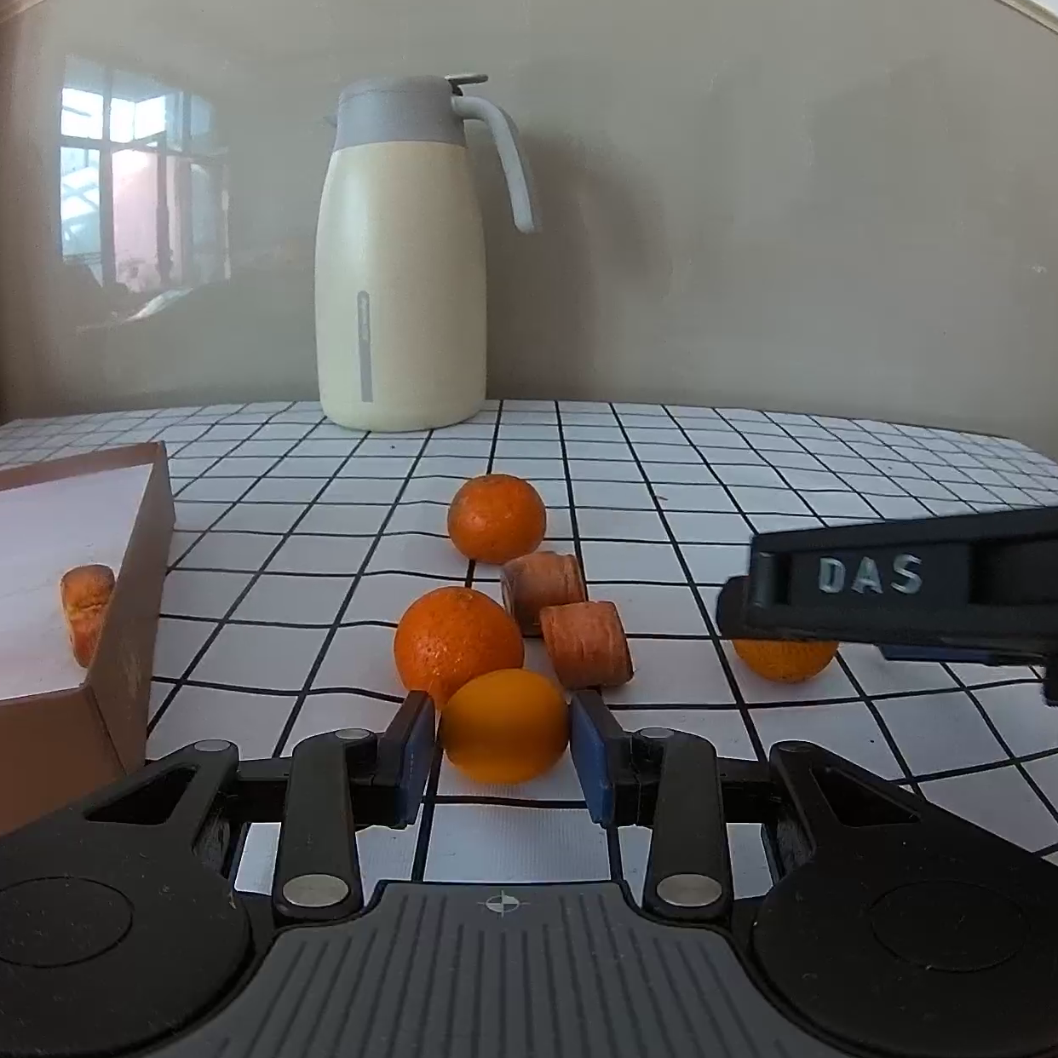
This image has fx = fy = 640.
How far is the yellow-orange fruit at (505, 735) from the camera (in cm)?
15.0
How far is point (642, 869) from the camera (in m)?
0.138
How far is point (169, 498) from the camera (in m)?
0.294
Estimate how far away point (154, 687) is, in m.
0.194
